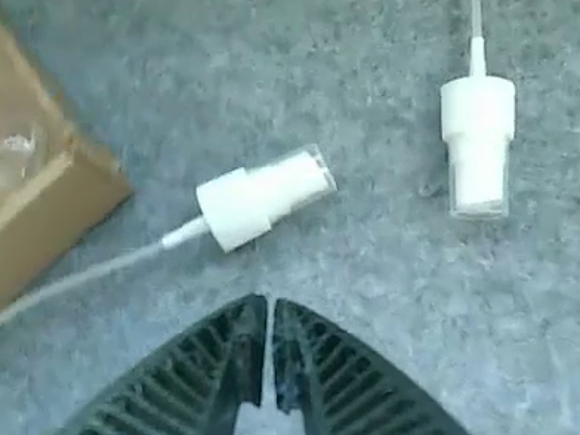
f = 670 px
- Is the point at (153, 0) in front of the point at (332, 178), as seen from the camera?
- no
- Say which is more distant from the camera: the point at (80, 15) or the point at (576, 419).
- the point at (80, 15)
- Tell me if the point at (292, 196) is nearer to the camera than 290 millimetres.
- yes
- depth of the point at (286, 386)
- 113 millimetres
